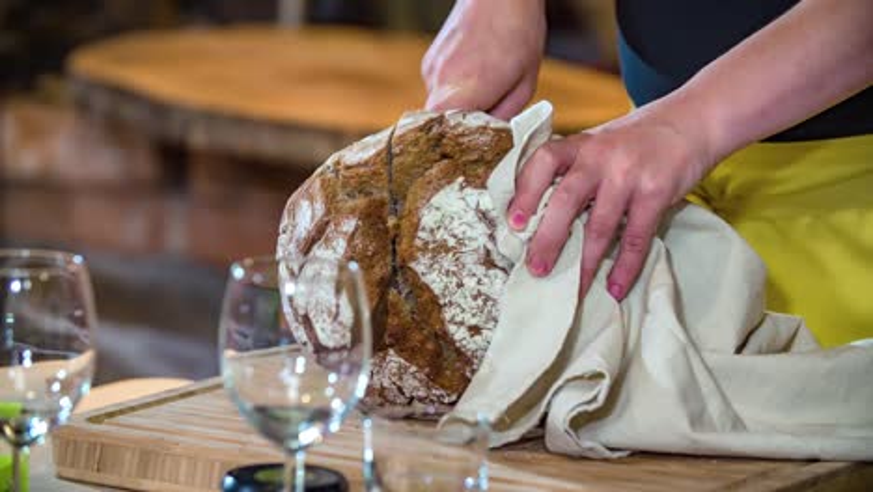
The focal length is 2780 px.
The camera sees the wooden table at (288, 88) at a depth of 4.03 m.
